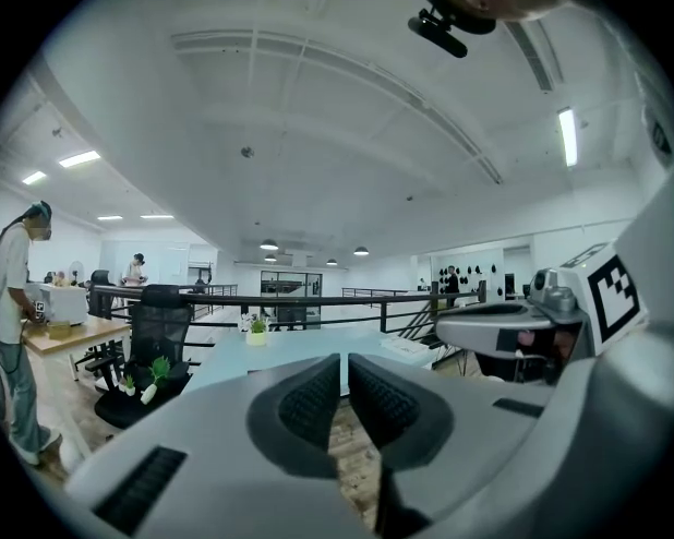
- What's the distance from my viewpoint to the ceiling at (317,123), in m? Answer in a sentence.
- The distance between the lens and the ceiling at (317,123) is 2.06 m.
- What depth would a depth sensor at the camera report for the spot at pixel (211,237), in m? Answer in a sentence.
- The estimated depth of the spot at pixel (211,237) from the camera is 3.55 m.
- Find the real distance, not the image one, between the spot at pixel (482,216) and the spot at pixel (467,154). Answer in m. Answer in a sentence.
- A straight line from the spot at pixel (482,216) to the spot at pixel (467,154) would be 1.71 m long.
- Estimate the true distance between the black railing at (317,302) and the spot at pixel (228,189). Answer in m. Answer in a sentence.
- The straight-line distance between the black railing at (317,302) and the spot at pixel (228,189) is 3.64 m.
